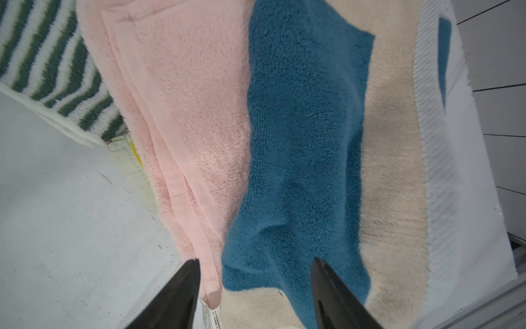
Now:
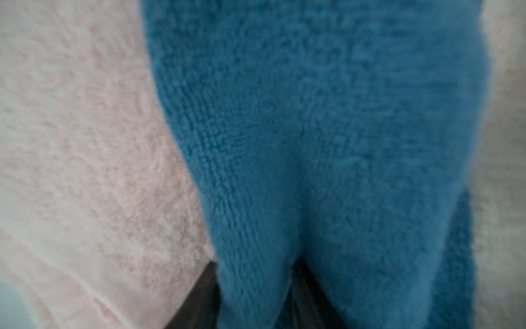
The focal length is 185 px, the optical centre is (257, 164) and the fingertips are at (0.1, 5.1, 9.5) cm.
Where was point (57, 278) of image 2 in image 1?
[177, 175]
